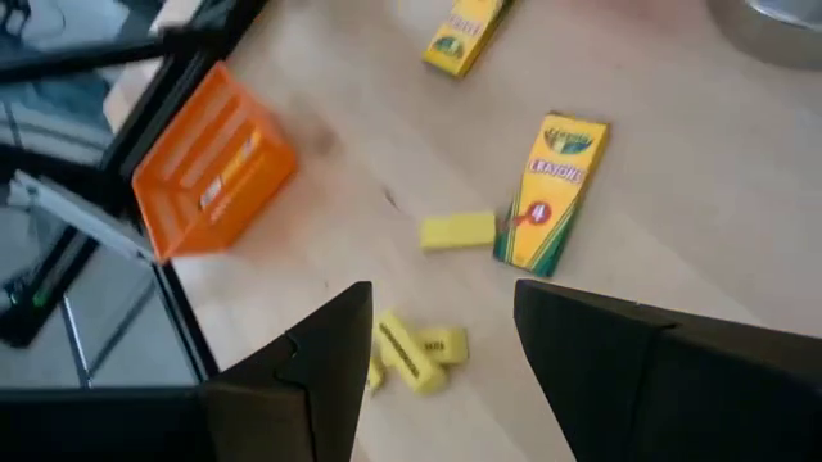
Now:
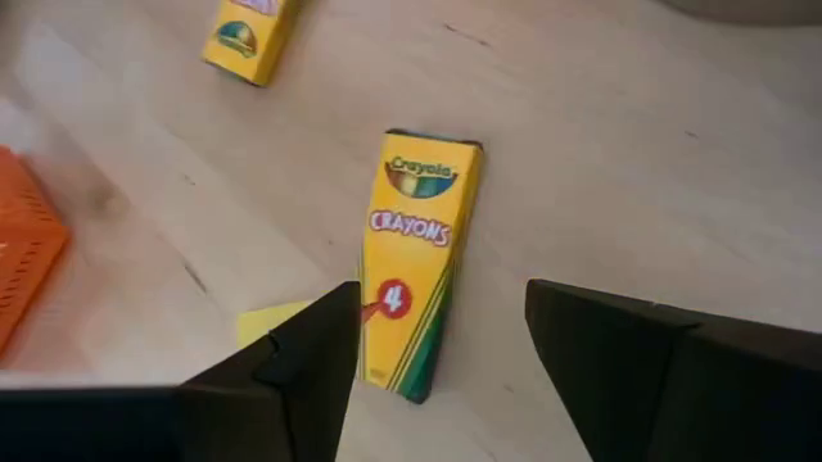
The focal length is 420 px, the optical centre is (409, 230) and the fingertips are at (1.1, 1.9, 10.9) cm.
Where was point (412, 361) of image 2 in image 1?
[544, 253]
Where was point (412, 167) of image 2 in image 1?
[562, 135]
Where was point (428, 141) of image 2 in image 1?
[575, 120]
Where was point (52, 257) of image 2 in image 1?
[280, 180]
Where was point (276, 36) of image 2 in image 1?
[476, 49]
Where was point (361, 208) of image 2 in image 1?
[523, 158]
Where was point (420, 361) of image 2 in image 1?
[549, 254]
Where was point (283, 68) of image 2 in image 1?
[475, 69]
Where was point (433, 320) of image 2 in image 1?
[562, 228]
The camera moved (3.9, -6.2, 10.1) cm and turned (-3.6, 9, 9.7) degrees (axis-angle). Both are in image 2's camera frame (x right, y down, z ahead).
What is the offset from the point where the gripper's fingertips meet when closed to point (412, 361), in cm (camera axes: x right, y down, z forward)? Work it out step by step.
Same point in image 1: (544, 253)
Lens distortion: small
Without the rotation = (544, 253) rotated by (3.6, -9, -9.7) degrees = (474, 210)
Shift in y = 210 − 361 = -151 px
Pixels from centre = 210 − 230 = -20 px
Depth = (focal length × move down − pixels from centre × move ahead) ÷ shift = (420 × (-6.2) − (-20) × 10.1) ÷ (-151) = (-2604 − (-202)) ÷ (-151) = -2402 ÷ (-151) = 15.9 cm
Right of the camera = (x − centre x) × depth ÷ focal length = (412 − 409) × 15.9 ÷ 420 = 0.1 cm
Down from the camera = (y − centre y) × depth ÷ focal length = (361 − 230) × 15.9 ÷ 420 = 5.0 cm
Offset = (right, down, depth) − fingertips = (0.1, 5.0, 15.9) − (1.1, 1.9, 10.9) = (-1.0, 3.1, 5.0) cm
Would the fingertips close on that exact spot? no
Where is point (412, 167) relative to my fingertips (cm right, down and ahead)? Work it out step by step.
Same point in image 1: (562, 135)
Lens distortion: small
Without the rotation = (562, 135) rotated by (3.6, -9, -9.7) degrees = (473, 93)
Shift in y = 93 − 167 = -74 px
Pixels from centre = 93 − 230 = -137 px
Depth = (focal length × move down − pixels from centre × move ahead) ÷ shift = (420 × (-6.2) − (-137) × 10.1) ÷ (-74) = (-2604 − (-1383.7)) ÷ (-74) = -1220.3 ÷ (-74) = 16.5 cm
Right of the camera = (x − centre x) × depth ÷ focal length = (412 − 409) × 16.5 ÷ 420 = 0.1 cm
Down from the camera = (y − centre y) × depth ÷ focal length = (167 − 230) × 16.5 ÷ 420 = -2.5 cm
Offset = (right, down, depth) − fingertips = (0.1, -2.5, 16.5) − (1.1, 1.9, 10.9) = (-1.0, -4.4, 5.6) cm
Would the fingertips close on that exact spot? no
